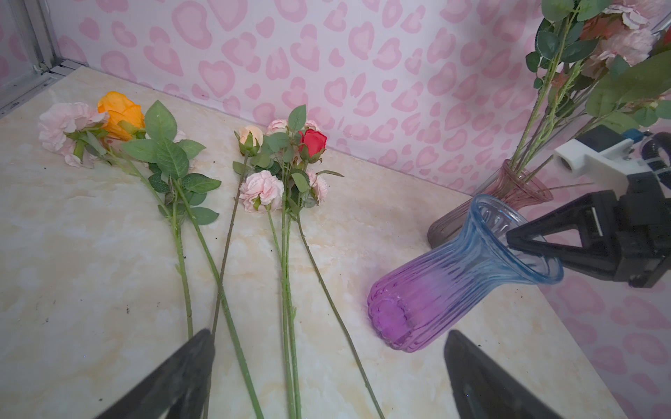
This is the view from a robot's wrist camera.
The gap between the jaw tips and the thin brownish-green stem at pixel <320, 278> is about 27.9 centimeters.
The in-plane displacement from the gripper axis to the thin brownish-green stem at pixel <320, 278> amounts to 0.6 centimeters to the left and 16.8 centimeters down.
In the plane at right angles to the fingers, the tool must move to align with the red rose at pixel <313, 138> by 2.0 centimeters to the left and 0.1 centimeters up.
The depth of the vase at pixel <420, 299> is 29.2 centimeters.
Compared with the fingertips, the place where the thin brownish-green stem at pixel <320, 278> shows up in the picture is higher.
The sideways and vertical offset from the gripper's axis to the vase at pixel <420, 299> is 12.0 centimeters to the right and 13.6 centimeters down.
